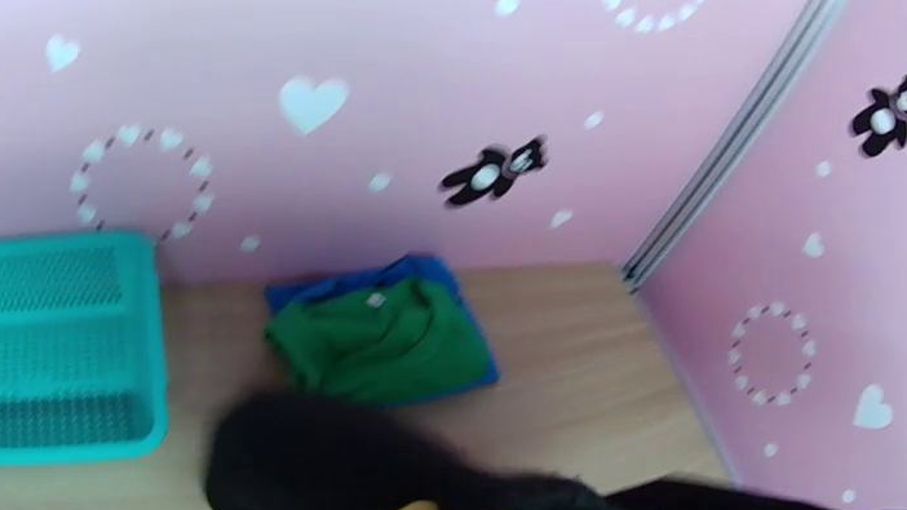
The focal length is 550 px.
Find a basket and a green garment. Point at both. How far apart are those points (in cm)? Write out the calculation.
Basket: at (43, 328), depth ≈ 51.0 cm
Green garment: at (398, 344), depth ≈ 61.5 cm
Gap across the image ≈ 43.4 cm
Depth gap = 61.5 − 51.0 = 10.5 cm
Straight-line distance = √(gap across the image² + depth gap²) = √(43.4² + 10.5²) = 44.7 cm
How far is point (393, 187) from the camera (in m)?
0.647
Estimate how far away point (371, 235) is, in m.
0.697
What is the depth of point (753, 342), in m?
0.769
